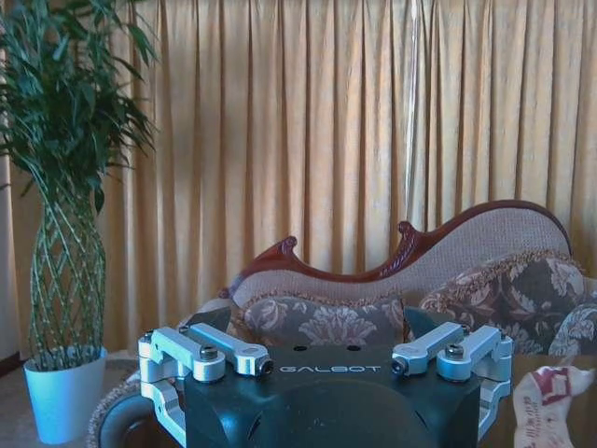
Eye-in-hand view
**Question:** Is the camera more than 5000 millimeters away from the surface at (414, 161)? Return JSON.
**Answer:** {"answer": false}

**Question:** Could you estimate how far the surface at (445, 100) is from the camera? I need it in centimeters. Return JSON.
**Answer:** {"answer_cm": 228.2}

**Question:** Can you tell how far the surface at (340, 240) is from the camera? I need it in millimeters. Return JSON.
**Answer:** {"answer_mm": 2333}

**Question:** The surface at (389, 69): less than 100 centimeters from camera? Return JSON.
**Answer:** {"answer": false}

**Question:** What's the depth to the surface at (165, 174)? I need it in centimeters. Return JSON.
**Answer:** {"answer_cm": 231.8}

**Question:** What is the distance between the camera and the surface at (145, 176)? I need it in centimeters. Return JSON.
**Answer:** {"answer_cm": 232.0}

